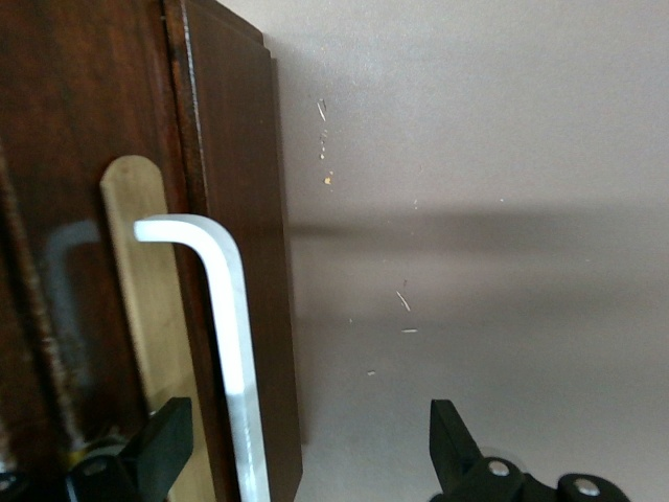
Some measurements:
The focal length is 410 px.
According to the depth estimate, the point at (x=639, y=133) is 234 mm from the camera.
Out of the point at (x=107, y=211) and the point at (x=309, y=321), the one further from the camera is the point at (x=309, y=321).
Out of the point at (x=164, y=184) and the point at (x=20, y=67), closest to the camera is the point at (x=20, y=67).
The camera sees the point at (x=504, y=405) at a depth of 300 mm.
